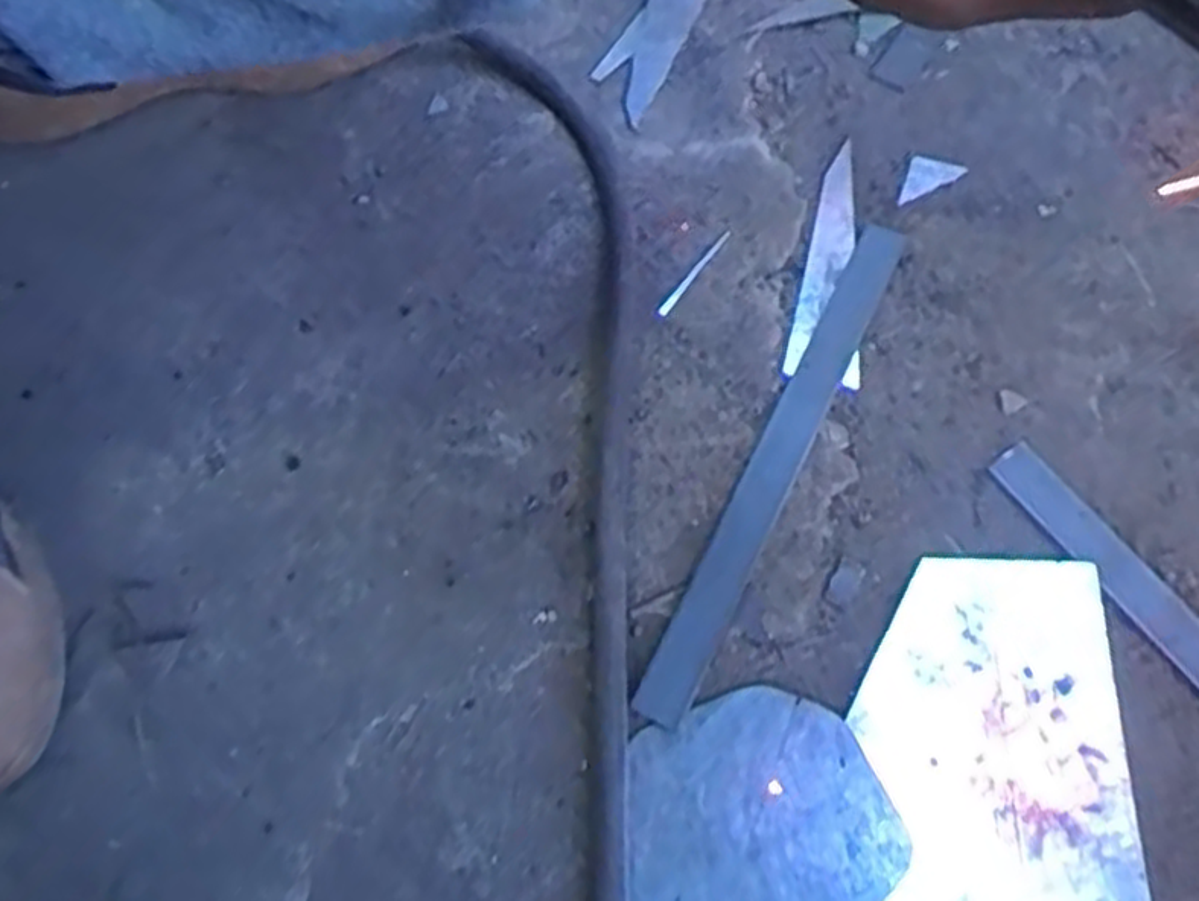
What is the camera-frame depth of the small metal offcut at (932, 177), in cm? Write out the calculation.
Edge pixels: (896, 202), (967, 168)
Real size across the line of sight ≈ 4.4 cm
Size in pixels = √((967 - 896)² + (202 - 168)²) = 79 px
Focal length ≈ 1010 px
Depth = focal length · real size / size in pixels = 1010 · 4.4 / 79 = 56.3 cm
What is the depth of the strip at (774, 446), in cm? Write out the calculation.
Edge pixels: (882, 229), (653, 723)
Real size across the line of sight ≈ 26.8 cm
Size in pixels = √((882 - 653)² + (723 - 229)²) = 544 px
Depth = focal length · real size / size in pixels = 1010 · 26.8 / 544 = 49.8 cm
